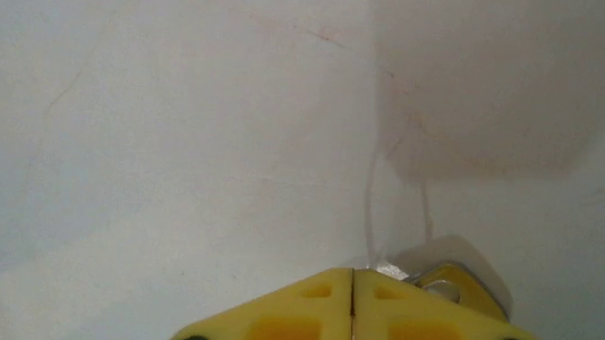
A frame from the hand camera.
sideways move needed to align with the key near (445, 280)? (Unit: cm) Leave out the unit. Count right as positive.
2

